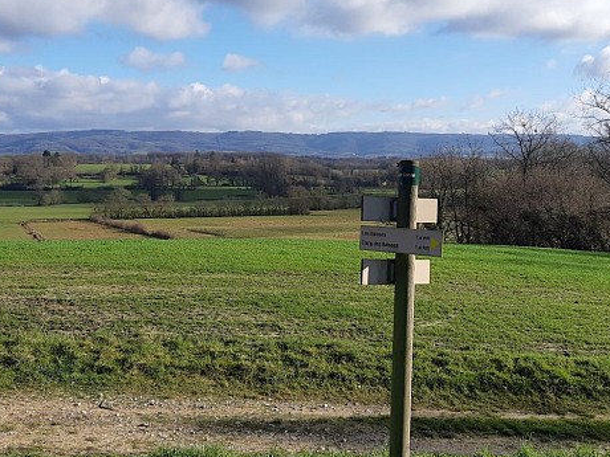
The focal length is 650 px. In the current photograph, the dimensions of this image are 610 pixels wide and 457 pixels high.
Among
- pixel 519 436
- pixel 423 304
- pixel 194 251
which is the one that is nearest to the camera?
pixel 519 436

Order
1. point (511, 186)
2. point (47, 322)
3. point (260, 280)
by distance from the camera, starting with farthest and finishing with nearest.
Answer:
point (511, 186) → point (260, 280) → point (47, 322)

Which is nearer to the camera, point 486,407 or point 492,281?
point 486,407

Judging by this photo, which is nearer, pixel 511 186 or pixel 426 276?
pixel 426 276

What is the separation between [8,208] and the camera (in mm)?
78182

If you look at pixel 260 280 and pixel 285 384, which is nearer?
pixel 285 384

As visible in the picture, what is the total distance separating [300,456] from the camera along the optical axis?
22.8 ft

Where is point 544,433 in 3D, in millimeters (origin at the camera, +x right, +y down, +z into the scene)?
(3629, 3114, 9936)

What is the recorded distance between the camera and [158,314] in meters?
16.8

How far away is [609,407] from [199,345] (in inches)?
302

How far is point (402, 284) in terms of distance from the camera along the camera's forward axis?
425cm

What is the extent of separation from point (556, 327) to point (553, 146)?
4481cm

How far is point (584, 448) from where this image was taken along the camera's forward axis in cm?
763

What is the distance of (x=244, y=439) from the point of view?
9.13 meters

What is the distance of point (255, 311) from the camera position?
57.1ft

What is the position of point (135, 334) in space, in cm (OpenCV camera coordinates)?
(-364, 228, 1402)

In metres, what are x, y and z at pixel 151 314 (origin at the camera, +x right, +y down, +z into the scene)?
(-3.95, 2.22, 16.79)

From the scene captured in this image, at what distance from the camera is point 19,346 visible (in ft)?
40.5

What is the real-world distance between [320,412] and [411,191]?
716cm

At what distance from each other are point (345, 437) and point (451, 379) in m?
3.38

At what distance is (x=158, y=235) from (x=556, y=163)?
33.1 meters

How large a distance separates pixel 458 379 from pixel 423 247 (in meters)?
8.63

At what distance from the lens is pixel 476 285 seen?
23.3 m
